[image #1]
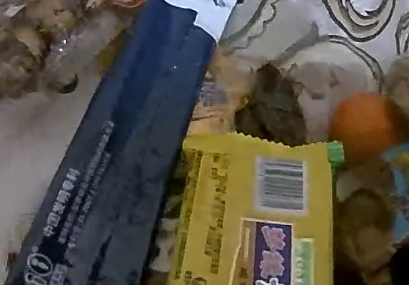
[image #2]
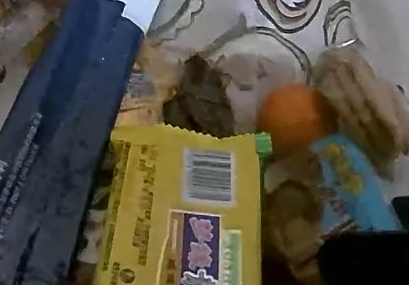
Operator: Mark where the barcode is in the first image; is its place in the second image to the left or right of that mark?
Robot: left
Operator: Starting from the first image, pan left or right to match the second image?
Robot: right
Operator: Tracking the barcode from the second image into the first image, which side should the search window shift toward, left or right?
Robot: right
